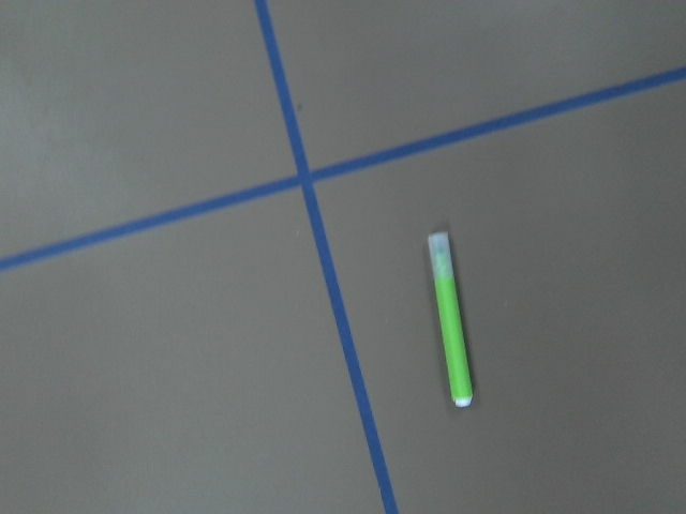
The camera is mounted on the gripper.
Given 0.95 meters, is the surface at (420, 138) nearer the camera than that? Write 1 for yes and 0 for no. 1
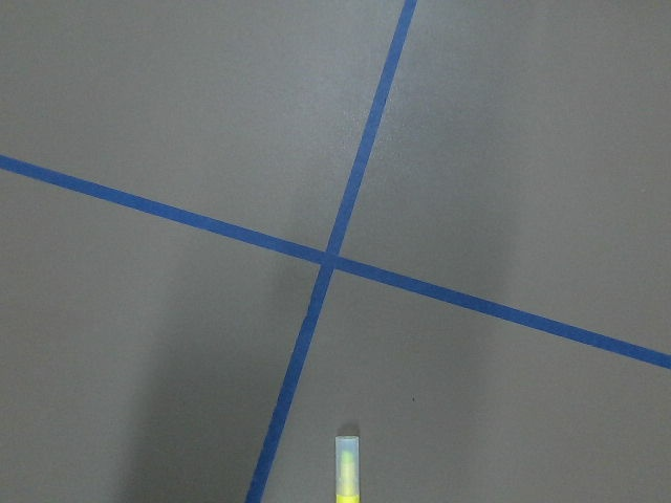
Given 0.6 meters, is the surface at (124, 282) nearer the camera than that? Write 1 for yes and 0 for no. 1
